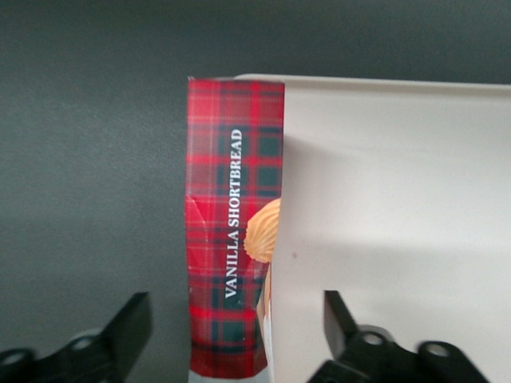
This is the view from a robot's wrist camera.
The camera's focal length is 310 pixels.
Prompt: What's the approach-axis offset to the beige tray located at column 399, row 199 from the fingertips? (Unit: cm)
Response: 6.8

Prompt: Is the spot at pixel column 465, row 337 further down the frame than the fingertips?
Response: yes

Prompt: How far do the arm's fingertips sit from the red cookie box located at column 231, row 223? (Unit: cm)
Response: 5.4

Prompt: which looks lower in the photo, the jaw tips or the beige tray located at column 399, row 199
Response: the jaw tips

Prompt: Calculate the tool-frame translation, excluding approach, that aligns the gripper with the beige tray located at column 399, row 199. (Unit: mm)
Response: 116 right / 39 up

